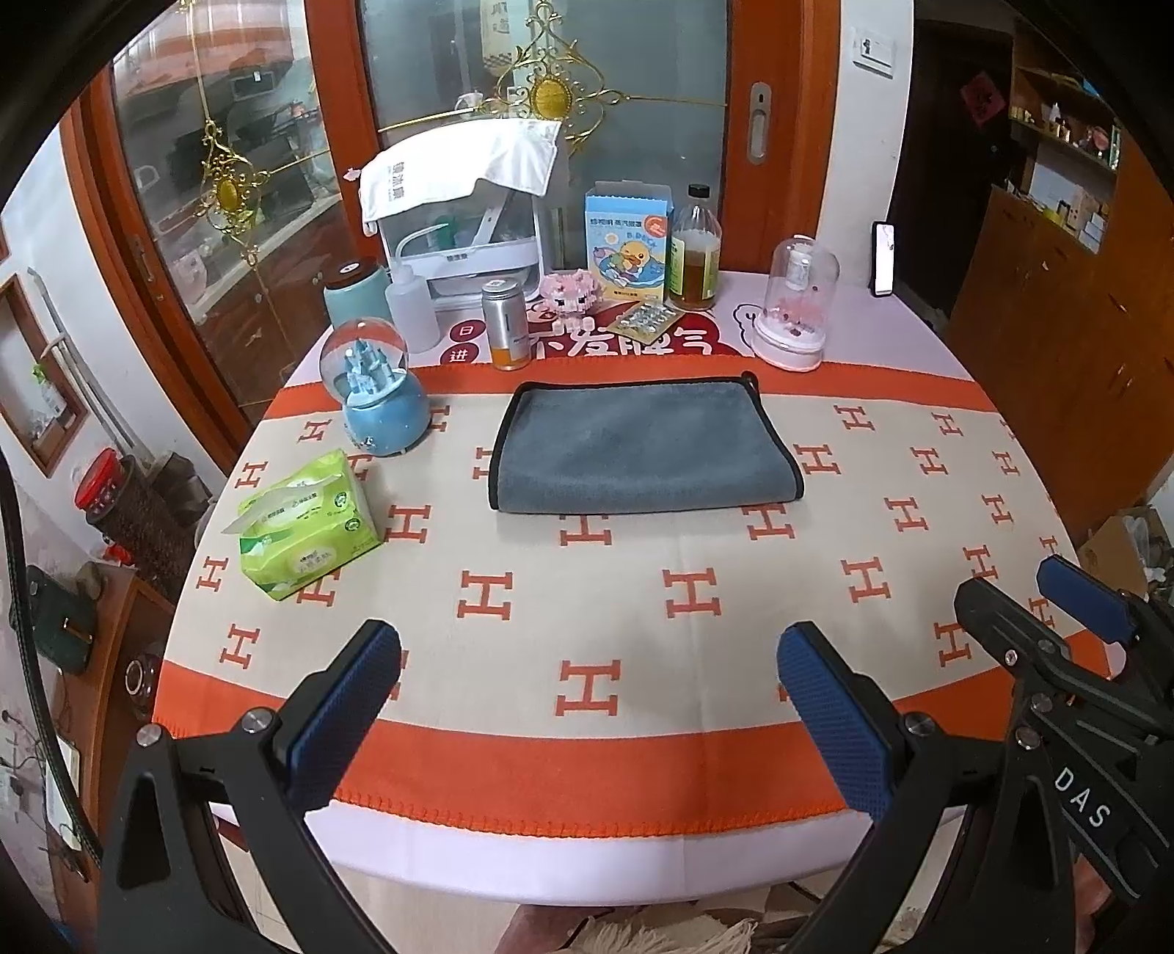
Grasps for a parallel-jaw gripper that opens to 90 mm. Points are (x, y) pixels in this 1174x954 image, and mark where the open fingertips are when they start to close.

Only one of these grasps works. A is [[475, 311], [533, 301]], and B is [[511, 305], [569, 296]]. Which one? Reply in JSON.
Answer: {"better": "A", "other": "finger_hits_object"}

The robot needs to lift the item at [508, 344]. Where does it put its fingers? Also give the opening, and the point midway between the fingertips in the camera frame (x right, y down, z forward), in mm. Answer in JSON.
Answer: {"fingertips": [[475, 314], [533, 303]], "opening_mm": 71, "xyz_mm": [-96, -228, 507]}

